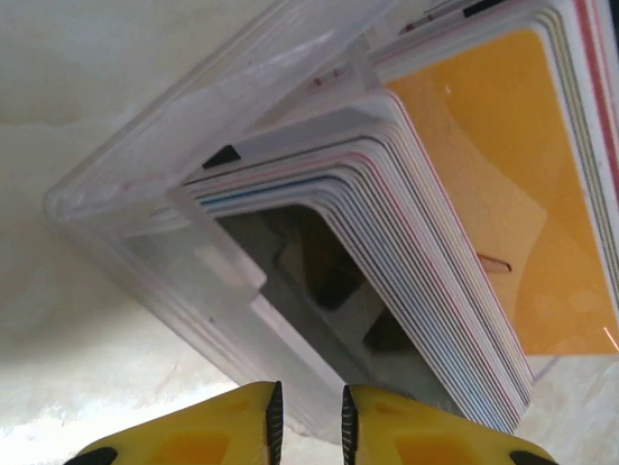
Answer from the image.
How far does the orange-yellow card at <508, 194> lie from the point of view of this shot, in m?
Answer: 0.082 m
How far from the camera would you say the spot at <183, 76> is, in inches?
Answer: 4.0 in
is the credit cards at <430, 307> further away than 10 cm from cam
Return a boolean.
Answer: False
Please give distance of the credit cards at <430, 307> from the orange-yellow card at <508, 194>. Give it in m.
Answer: 0.026 m
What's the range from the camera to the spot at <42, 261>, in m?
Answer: 0.094 m
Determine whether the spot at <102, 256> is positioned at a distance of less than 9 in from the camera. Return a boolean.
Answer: True
